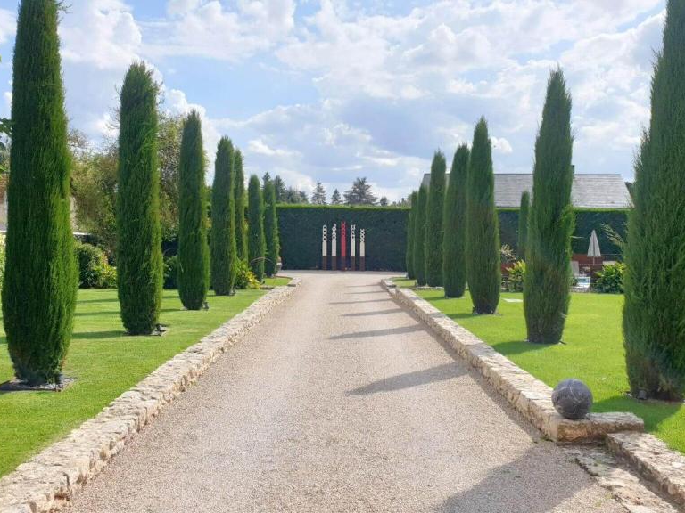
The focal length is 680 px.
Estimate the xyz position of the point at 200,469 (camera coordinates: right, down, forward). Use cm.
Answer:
(-98, 147, 468)

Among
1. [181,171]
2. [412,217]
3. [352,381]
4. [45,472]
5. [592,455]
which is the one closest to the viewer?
[45,472]

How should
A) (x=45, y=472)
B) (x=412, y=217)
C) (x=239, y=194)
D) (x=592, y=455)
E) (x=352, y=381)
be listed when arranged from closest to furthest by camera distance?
(x=45, y=472) → (x=592, y=455) → (x=352, y=381) → (x=239, y=194) → (x=412, y=217)

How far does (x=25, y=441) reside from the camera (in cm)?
497

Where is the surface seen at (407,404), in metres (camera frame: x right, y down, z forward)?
(0.64, 1.46, 6.64)

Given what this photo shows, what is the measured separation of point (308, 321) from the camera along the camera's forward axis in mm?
13512

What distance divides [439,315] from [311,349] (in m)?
3.99

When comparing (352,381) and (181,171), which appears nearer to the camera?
(352,381)

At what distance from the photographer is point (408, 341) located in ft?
36.2

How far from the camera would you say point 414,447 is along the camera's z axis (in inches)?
206

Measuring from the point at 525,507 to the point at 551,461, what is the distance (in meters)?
0.98

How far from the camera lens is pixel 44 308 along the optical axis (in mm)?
6784

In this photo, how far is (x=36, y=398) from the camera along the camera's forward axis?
21.0 feet

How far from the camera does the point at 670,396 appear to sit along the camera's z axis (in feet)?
20.9

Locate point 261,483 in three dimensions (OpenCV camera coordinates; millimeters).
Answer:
(-522, 1473, 4408)

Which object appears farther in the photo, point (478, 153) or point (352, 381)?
point (478, 153)

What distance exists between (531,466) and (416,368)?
12.6 ft

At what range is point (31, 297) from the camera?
6755 mm

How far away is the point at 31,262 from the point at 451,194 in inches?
529

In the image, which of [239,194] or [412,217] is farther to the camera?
[412,217]

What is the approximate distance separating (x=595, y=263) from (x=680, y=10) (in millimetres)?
20797

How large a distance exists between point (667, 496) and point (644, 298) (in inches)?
105

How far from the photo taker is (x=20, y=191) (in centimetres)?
675
